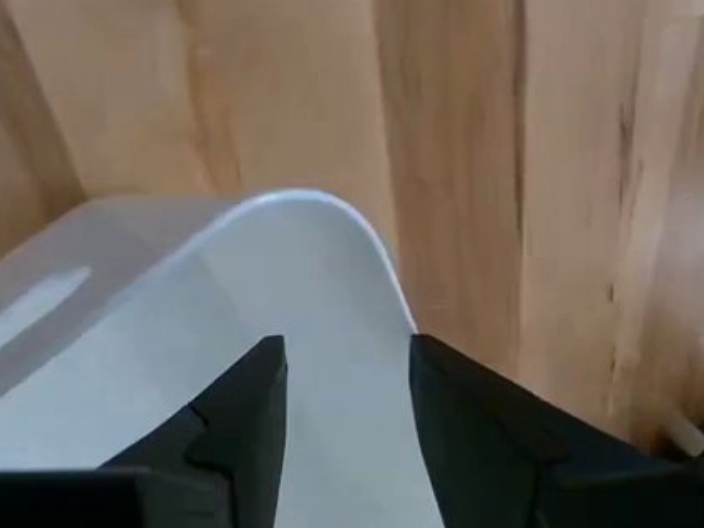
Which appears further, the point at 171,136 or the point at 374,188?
the point at 374,188

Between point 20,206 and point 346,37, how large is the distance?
10.0 cm

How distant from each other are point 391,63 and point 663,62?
0.287 ft

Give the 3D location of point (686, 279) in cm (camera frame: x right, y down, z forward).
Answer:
(12.9, 0.6, 22.0)

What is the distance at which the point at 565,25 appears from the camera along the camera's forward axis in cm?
15.9

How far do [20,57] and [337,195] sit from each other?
0.092 m

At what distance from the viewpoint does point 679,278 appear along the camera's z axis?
0.219 meters

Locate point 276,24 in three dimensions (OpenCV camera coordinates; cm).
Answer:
(-2.0, -6.2, 13.7)

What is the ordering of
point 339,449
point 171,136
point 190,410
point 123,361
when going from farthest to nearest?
1. point 339,449
2. point 123,361
3. point 171,136
4. point 190,410

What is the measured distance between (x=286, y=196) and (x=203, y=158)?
0.026 meters

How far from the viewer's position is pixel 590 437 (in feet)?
0.223

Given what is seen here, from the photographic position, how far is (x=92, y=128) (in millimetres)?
136

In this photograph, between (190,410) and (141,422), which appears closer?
(190,410)

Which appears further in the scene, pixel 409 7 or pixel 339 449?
pixel 339 449

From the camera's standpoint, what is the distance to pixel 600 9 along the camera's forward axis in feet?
0.524

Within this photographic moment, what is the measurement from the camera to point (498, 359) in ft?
0.704

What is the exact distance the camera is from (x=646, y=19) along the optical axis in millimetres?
165

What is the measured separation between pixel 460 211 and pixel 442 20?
0.192 feet

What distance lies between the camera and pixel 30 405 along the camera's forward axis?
0.155 meters

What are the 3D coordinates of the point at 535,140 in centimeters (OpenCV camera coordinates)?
(5.7, -3.9, 17.4)

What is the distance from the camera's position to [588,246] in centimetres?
19.9

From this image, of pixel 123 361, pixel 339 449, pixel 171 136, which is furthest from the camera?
pixel 339 449

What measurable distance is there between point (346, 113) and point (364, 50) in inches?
0.68
